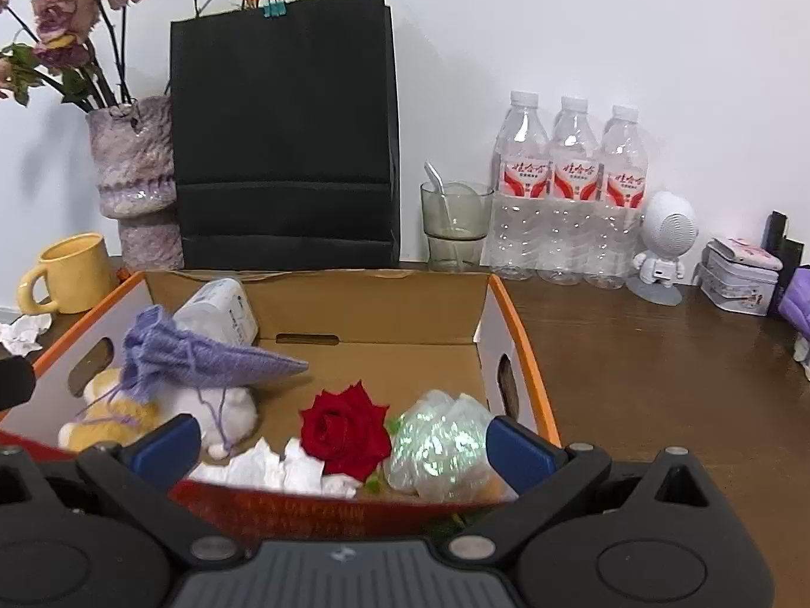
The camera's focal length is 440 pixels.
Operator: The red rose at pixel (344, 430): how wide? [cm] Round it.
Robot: Maybe 6 centimeters.
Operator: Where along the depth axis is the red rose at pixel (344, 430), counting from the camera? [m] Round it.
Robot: Close to 0.25 meters.
